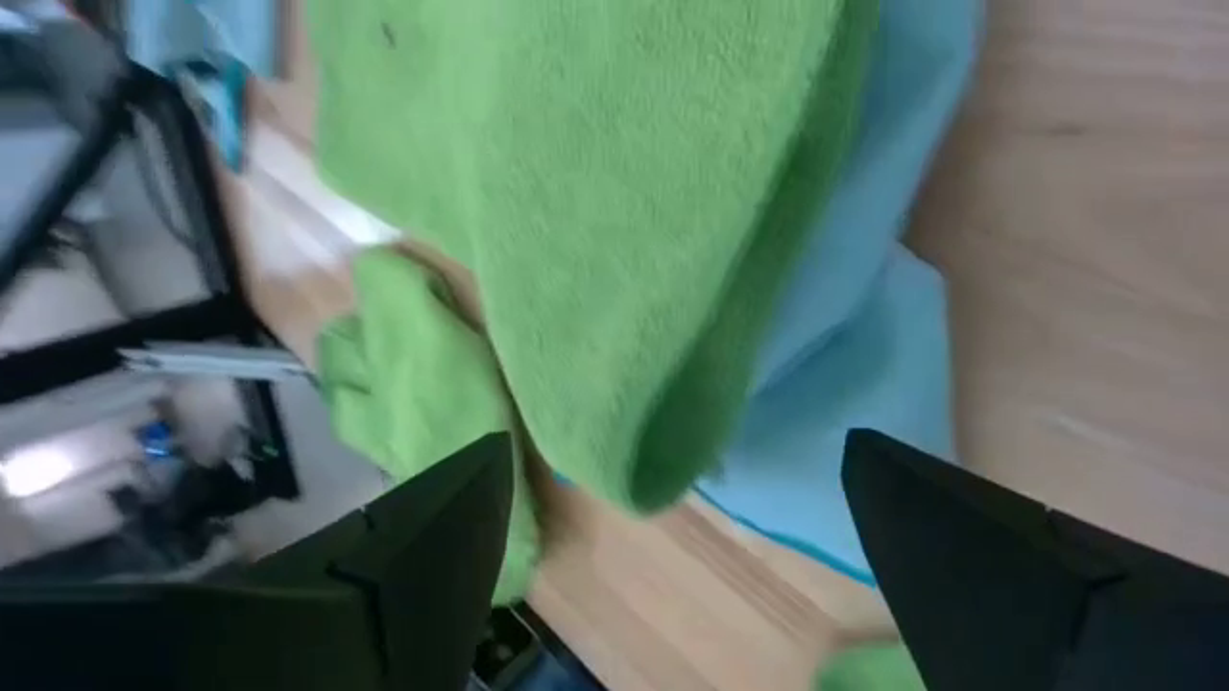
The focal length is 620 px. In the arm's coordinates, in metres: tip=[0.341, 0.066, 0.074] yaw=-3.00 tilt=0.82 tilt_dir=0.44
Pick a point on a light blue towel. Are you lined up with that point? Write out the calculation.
Light blue towel: pixel (865, 365)
Where the gripper would land if lowered straight down: (804, 361)
Gap right in the image ≈ 0.009 m
Gap up in the image ≈ -0.003 m
Image right, in the arm's axes = (cos(yaw), sin(yaw)) = (cos(-3.00), sin(-3.00)) = (-0.990, -0.141)
Image up, in the arm's axes = (-sin(yaw), cos(yaw)) = (0.141, -0.990)
Move = gap right × image right + gap up × image up = 0.009 × (-0.990, -0.141) + (-0.003) × (0.141, -0.990) = (-0.009, 0.002) m
Goal = tip + move = (0.341, 0.066) + (-0.009, 0.002) = (0.332, 0.068) m
Length of the move = √((-0.009)² + 0.002²) = 0.009 m
Lined up (within 0.02 m)? 0.009 < 0.02, so yes
